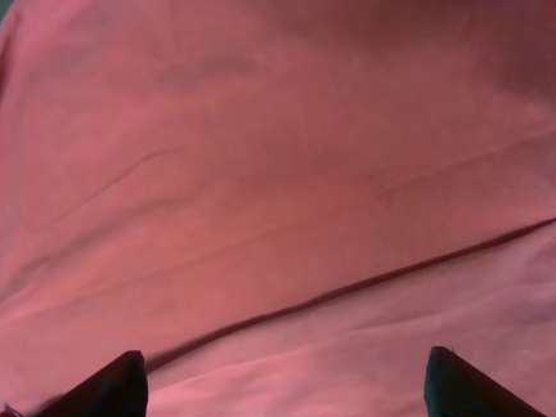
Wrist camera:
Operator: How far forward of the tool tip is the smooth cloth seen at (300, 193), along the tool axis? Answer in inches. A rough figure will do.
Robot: 5 in.
